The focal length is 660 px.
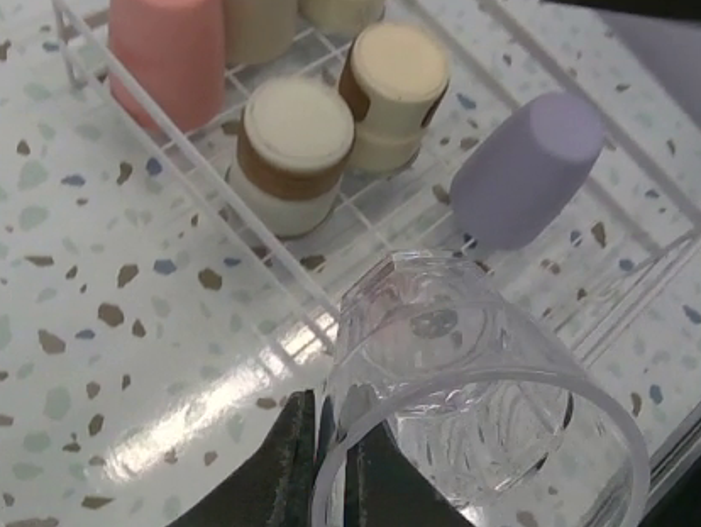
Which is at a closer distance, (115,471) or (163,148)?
(115,471)

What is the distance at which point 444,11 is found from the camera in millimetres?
635

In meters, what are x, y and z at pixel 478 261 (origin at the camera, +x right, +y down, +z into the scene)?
(0.104, -0.001, 0.531)

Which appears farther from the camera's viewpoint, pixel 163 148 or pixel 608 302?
pixel 608 302

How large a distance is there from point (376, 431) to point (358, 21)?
459mm

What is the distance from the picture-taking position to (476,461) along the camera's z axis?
153 millimetres

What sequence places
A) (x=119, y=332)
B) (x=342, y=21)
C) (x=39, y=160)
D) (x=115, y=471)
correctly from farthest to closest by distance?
1. (x=342, y=21)
2. (x=39, y=160)
3. (x=119, y=332)
4. (x=115, y=471)

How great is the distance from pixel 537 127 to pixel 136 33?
9.56 inches

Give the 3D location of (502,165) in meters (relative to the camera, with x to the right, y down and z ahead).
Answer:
(0.099, -0.063, 0.429)

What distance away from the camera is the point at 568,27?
0.67m

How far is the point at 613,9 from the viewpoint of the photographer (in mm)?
169

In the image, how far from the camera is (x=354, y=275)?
19.79 inches

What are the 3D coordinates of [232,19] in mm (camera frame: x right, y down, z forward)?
(-80, -166, 462)

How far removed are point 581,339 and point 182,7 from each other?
0.37 metres

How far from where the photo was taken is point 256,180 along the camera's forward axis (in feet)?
1.30

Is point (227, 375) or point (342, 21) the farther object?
point (342, 21)

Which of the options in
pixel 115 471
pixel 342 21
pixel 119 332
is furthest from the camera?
pixel 342 21

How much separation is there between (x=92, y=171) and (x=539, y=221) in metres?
0.32

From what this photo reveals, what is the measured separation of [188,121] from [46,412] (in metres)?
0.21

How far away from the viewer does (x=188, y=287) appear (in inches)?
18.50

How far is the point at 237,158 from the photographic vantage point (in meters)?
0.41

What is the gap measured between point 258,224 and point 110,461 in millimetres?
178

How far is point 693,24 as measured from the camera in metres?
0.17
